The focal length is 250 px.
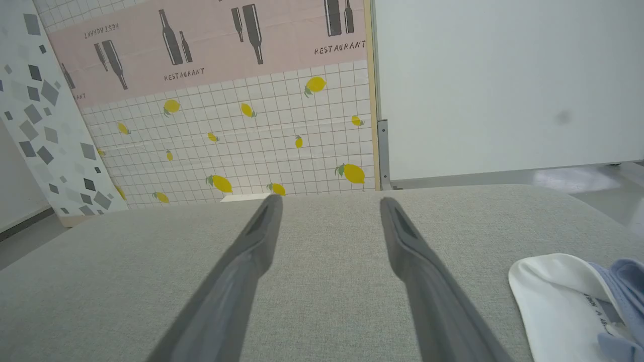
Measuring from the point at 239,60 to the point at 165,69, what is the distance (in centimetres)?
30.9

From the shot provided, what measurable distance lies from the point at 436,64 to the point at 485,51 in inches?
7.00

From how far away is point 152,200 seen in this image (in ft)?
3.980

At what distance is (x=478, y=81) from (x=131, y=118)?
4.704 ft

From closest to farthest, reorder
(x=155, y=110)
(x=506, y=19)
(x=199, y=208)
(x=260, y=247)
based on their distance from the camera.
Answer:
1. (x=260, y=247)
2. (x=199, y=208)
3. (x=506, y=19)
4. (x=155, y=110)

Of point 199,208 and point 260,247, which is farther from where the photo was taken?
point 199,208

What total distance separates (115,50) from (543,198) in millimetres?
1389

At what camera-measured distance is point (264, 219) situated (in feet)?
0.308

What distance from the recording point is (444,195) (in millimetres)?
443

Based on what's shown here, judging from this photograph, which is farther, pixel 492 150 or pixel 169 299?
pixel 492 150

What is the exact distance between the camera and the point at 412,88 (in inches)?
39.20

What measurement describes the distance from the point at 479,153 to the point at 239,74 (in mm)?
1038

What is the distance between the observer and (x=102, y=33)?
909 mm

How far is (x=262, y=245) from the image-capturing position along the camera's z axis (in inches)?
3.31

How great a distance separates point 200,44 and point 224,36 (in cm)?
9.8

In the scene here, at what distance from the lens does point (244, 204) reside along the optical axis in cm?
52.5

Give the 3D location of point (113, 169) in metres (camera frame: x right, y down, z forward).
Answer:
(-1.008, -0.044, 1.169)

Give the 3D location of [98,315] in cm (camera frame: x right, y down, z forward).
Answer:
(-27.2, 16.7, 28.8)

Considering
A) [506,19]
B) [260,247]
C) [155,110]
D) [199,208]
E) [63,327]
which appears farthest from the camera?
[155,110]

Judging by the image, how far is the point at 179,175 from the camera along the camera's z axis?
113.1 cm

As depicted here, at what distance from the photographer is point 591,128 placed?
3.184 feet

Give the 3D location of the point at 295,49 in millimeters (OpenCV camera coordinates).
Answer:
(-95, -451, 860)
